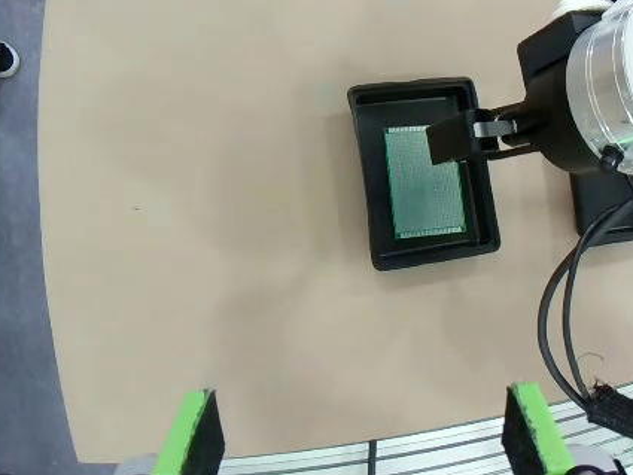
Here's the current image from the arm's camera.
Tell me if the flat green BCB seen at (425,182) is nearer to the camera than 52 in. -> yes
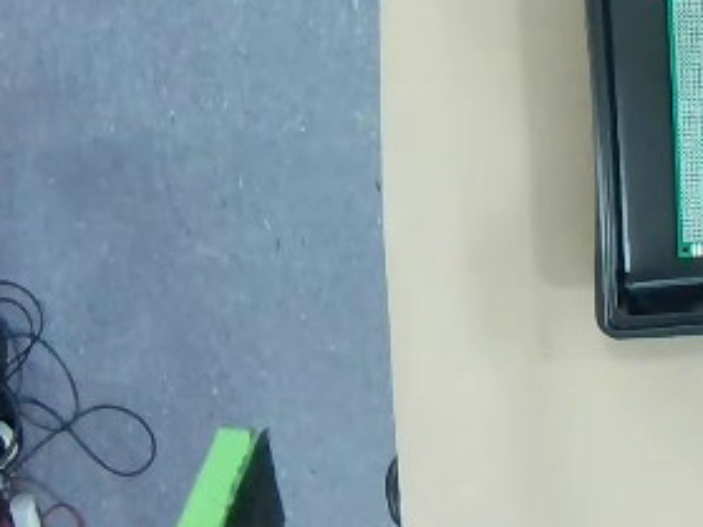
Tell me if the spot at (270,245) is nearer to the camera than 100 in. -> yes
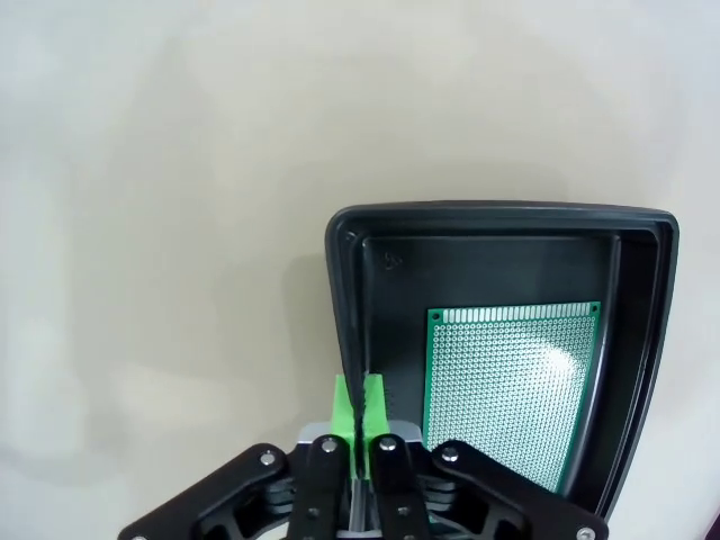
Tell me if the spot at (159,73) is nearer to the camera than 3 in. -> no
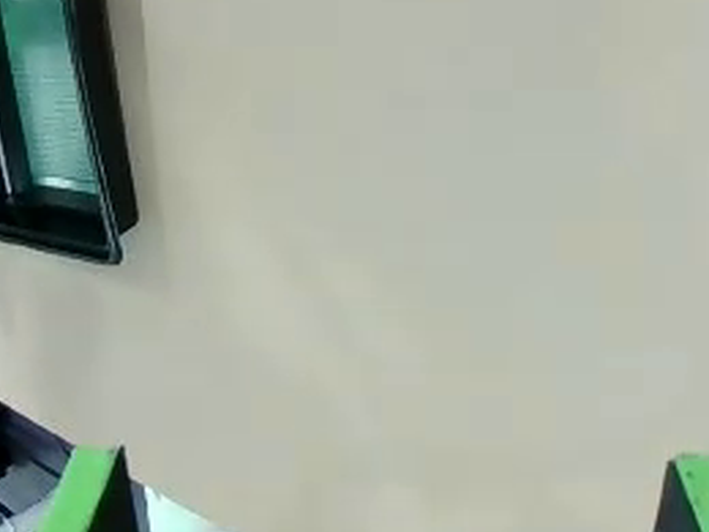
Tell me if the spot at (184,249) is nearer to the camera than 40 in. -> yes
